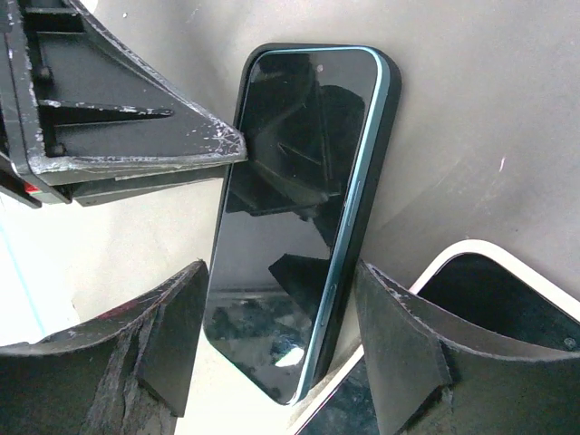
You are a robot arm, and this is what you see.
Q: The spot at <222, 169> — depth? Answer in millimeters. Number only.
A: 181
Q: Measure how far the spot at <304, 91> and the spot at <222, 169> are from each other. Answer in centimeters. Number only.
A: 6.0
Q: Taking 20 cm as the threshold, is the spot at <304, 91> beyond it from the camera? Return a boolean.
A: false
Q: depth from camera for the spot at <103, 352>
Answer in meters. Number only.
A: 0.064
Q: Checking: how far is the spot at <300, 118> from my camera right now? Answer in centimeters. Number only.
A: 14.7
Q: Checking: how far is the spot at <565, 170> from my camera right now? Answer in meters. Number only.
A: 0.111
